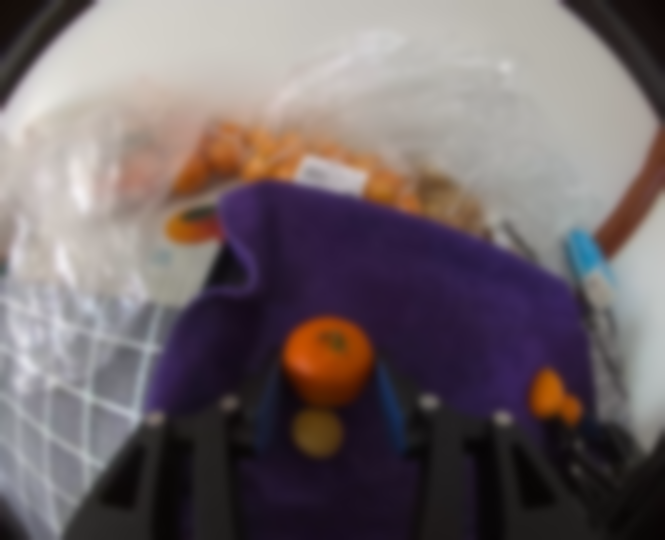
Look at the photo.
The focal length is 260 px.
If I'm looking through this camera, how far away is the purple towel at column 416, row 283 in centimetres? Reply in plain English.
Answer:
17.8 centimetres or so.
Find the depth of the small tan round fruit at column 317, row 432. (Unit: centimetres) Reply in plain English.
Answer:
The camera is 9.6 centimetres from the small tan round fruit at column 317, row 432.
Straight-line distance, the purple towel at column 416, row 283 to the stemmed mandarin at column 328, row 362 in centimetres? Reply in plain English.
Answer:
Best guess: 10.5 centimetres.
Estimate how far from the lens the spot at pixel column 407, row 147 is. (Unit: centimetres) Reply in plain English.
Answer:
That's 21.3 centimetres.
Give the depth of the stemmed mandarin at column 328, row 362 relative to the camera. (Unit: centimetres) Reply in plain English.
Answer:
Looks like 10.1 centimetres.
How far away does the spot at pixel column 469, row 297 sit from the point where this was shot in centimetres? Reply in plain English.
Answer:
The spot at pixel column 469, row 297 sits about 18.3 centimetres away.
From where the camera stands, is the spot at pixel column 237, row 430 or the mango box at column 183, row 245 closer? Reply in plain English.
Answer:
The nearer one is the spot at pixel column 237, row 430.
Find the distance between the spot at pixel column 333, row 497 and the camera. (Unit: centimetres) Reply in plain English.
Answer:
9.4 centimetres from the camera.
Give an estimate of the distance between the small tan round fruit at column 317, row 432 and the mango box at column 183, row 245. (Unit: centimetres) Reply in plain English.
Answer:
Best guess: 15.2 centimetres.
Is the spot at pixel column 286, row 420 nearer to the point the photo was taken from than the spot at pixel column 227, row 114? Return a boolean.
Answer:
true
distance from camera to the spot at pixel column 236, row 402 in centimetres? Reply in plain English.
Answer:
Estimated at 7.4 centimetres.
